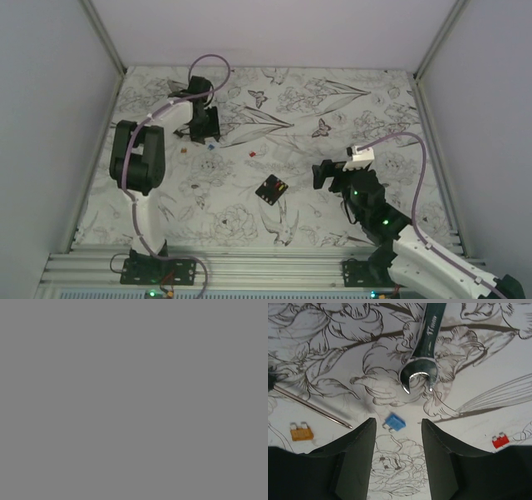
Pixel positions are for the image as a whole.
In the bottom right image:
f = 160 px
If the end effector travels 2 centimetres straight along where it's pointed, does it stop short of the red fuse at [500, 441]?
no
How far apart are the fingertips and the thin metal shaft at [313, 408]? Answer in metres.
The fingertips are 0.071 metres from the thin metal shaft at [313, 408].
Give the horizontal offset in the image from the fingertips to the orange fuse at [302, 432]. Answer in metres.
It's 0.090 metres to the left.
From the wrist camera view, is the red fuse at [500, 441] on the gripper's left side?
no
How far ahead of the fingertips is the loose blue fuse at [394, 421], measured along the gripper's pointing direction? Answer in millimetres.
Roughly 8 millimetres ahead of the tips.
